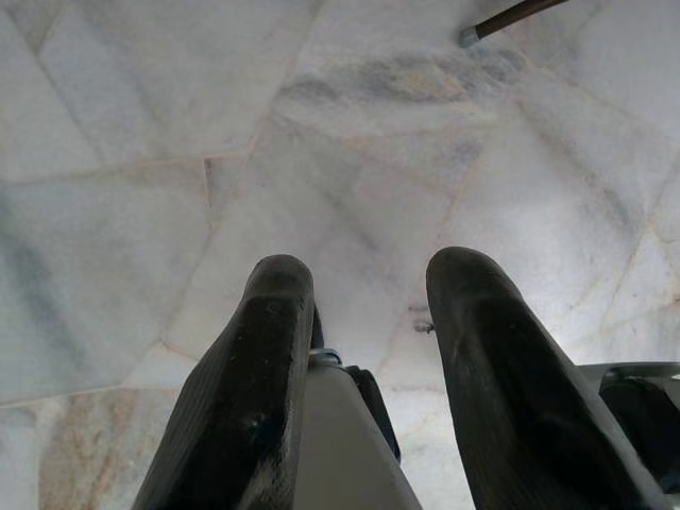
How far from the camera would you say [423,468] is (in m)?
0.661

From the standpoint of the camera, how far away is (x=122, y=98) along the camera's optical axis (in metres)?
0.627

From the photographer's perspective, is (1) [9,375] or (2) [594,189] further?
(2) [594,189]

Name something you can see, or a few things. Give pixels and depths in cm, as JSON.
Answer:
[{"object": "marble floor", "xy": [159, 128], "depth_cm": 63.0}]

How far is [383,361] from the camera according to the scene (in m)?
0.655

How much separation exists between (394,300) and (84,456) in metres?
0.506

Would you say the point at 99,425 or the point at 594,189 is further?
the point at 594,189

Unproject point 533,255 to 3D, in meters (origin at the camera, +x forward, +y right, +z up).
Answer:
(0.680, 0.300, -0.002)

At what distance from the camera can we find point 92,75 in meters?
0.624

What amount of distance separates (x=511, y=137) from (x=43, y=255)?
723 mm

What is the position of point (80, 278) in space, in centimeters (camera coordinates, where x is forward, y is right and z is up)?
(62.3, -38.1, -3.6)

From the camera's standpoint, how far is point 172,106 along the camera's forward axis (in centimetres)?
63.1

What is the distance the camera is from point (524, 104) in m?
0.677

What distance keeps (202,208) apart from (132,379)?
0.270 meters

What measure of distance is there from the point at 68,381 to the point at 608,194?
87.4 cm

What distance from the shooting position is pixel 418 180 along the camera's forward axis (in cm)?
66.0

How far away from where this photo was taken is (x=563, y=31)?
2.245 ft
